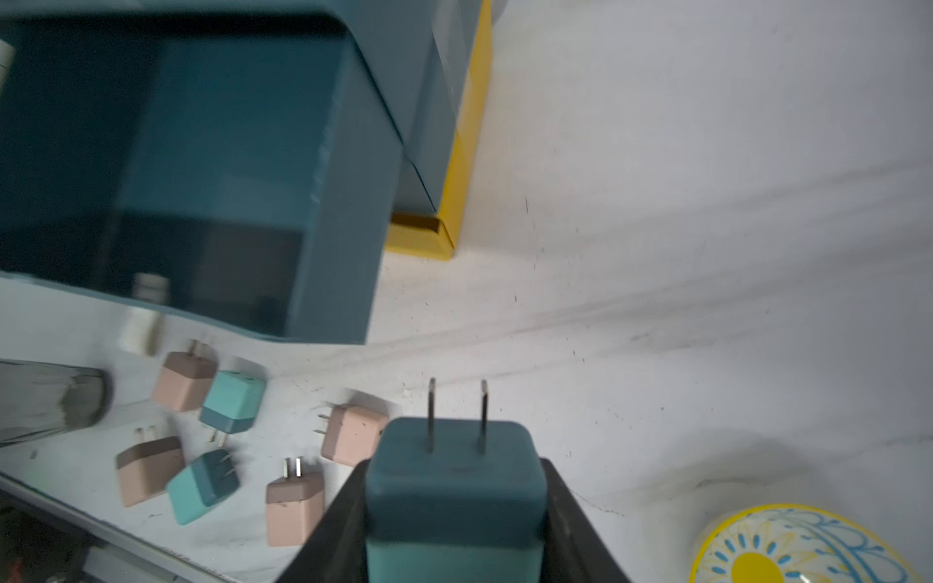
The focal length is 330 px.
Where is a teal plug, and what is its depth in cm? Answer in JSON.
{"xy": [455, 474], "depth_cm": 7.0}
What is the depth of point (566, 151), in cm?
31.5
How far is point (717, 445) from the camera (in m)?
0.247
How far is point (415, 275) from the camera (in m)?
0.315
